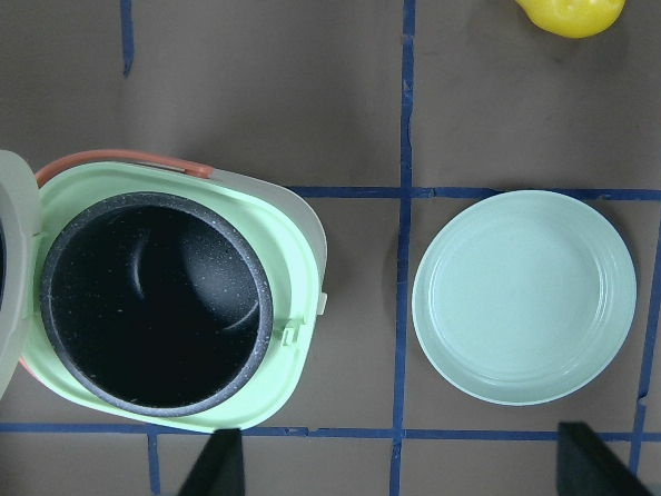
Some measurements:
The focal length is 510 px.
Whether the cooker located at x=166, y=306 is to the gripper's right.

no

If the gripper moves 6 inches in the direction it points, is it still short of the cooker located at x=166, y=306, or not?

yes

